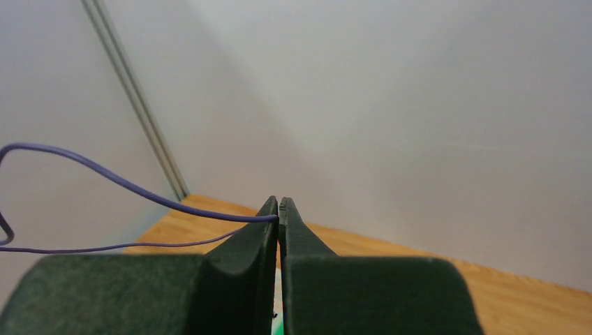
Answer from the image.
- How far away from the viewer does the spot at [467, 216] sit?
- The spot at [467, 216] has a depth from the camera of 48.3 cm.
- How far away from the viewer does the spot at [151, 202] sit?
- The spot at [151, 202] has a depth from the camera of 82.8 cm.
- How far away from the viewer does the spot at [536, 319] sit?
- The spot at [536, 319] has a depth from the camera of 43.3 cm.
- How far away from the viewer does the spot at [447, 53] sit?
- The spot at [447, 53] has a depth from the camera of 37.6 cm.
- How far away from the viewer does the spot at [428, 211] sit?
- The spot at [428, 211] has a depth from the camera of 51.6 cm.
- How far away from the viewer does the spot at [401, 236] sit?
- The spot at [401, 236] has a depth from the camera of 57.7 cm.
